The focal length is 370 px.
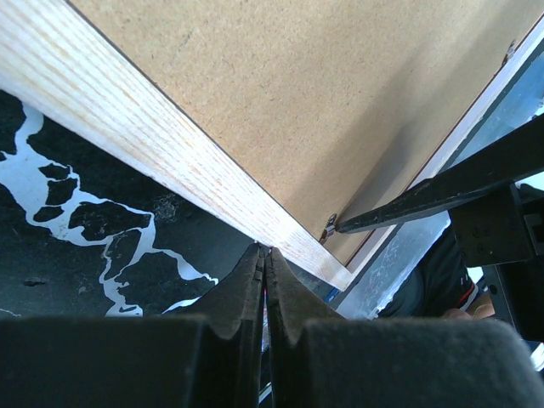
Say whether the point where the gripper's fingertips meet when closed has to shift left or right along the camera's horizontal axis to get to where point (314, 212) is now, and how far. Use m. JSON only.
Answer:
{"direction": "right", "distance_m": 0.024}

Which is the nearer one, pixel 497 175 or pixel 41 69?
pixel 41 69

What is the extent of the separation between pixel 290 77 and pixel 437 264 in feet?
3.617

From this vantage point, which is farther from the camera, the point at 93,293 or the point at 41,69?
the point at 93,293

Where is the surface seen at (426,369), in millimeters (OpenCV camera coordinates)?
(13, 14, 31)

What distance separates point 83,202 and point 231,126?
0.044 meters

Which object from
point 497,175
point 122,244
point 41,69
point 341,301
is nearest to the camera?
point 41,69

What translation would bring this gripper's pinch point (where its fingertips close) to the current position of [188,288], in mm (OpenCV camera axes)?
(-32, 17, 7)

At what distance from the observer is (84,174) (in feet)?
0.295

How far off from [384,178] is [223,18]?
0.175 meters

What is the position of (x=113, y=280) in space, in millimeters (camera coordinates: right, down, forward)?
(-52, 25, 119)

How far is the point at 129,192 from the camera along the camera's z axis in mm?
104

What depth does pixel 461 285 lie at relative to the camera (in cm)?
103.9

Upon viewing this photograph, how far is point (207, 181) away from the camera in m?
0.102

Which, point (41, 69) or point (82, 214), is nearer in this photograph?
point (41, 69)

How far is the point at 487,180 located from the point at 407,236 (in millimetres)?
337

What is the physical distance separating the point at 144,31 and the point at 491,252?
0.687ft

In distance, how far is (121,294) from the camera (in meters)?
0.127

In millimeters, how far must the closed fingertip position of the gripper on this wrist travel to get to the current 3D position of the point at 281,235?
10

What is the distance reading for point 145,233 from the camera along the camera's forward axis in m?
0.118

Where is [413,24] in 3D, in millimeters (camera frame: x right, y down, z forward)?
(59, -75, 153)

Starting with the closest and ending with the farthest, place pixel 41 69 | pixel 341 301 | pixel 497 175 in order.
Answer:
pixel 41 69, pixel 497 175, pixel 341 301

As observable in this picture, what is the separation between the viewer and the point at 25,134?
0.075m

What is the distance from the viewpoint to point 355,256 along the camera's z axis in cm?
28.2

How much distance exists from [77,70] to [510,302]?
0.781 feet

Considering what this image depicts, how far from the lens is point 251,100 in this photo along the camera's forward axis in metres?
0.105

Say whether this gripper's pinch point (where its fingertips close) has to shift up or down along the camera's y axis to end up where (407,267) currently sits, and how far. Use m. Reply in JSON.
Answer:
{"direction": "down", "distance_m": 0.107}
